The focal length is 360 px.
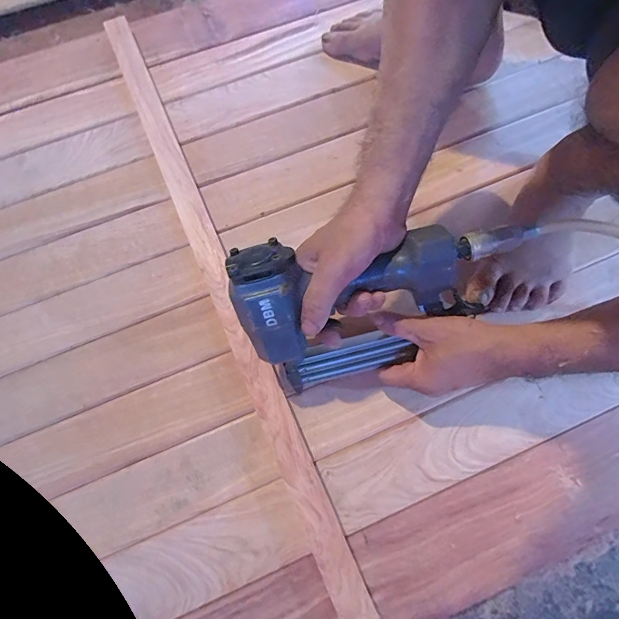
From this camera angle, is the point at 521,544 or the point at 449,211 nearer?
the point at 521,544

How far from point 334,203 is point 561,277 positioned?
0.290 metres

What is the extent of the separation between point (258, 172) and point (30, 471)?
0.456 meters

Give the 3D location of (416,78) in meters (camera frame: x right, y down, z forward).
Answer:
(0.080, -0.173, 0.286)

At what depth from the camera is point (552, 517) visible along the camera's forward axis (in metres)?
0.381

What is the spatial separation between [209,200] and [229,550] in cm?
42.0

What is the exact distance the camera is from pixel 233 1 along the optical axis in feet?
2.055

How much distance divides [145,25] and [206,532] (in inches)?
28.94

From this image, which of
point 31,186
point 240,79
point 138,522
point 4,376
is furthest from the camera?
point 240,79

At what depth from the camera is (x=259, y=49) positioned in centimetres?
58.5

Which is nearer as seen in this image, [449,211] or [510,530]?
[510,530]

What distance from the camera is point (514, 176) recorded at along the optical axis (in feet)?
1.695

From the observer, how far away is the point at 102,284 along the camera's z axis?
1.467ft

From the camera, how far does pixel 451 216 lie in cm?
49.6

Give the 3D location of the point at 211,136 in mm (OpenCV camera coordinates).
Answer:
(-143, -247, 528)

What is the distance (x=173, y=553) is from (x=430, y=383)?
0.312 meters

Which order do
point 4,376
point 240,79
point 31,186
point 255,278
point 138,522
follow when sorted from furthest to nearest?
point 240,79, point 31,186, point 4,376, point 138,522, point 255,278

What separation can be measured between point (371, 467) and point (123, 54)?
26.14 inches

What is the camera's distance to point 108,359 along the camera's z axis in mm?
414

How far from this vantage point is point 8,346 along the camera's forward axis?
1.367ft

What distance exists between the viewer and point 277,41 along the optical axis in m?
0.593

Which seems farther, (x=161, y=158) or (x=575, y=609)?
(x=161, y=158)

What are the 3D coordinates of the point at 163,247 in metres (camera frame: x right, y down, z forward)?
(-0.192, -0.080, 0.469)
